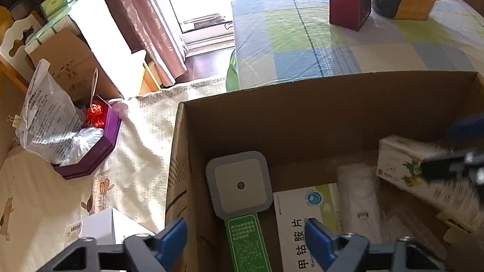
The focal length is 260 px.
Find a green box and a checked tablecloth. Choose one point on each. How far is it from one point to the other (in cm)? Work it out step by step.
Green box: at (252, 258), depth ≈ 20.7 cm
Checked tablecloth: at (321, 39), depth ≈ 44.3 cm
Difference across the image ≈ 34.3 cm
Depth difference = 44.3 - 20.7 = 23.6 cm
Straight-line distance = √(difference across the image² + depth difference²) = √(34.3² + 23.6²) = 41.6 cm
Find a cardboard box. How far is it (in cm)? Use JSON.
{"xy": [286, 119], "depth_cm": 24.7}
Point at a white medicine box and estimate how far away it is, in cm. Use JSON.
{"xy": [289, 233], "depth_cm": 24.4}
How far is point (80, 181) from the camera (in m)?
0.718
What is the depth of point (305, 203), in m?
0.258
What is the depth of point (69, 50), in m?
0.697
